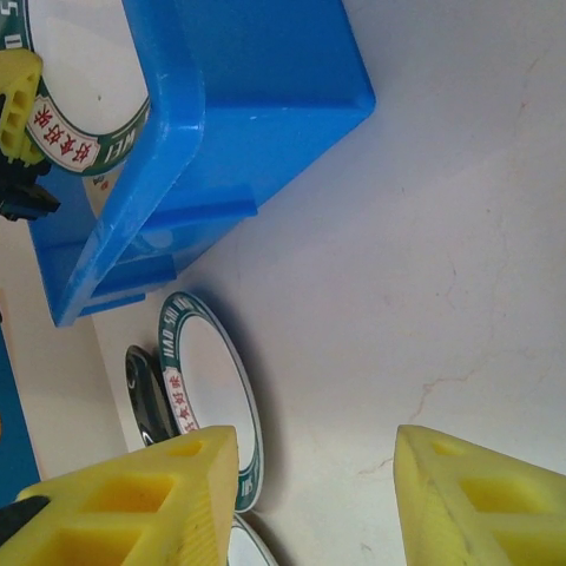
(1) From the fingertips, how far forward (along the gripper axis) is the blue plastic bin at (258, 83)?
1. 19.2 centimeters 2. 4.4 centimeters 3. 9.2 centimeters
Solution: 3.
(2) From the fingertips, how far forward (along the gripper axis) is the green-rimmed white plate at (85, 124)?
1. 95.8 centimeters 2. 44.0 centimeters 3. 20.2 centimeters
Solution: 3.
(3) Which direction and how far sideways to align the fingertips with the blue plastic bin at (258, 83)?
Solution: left by 1.9 centimeters
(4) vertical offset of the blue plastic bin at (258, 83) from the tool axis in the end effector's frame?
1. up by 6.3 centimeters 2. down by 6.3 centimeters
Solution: 1.
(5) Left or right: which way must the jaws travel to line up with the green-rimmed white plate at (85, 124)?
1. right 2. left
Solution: 2.
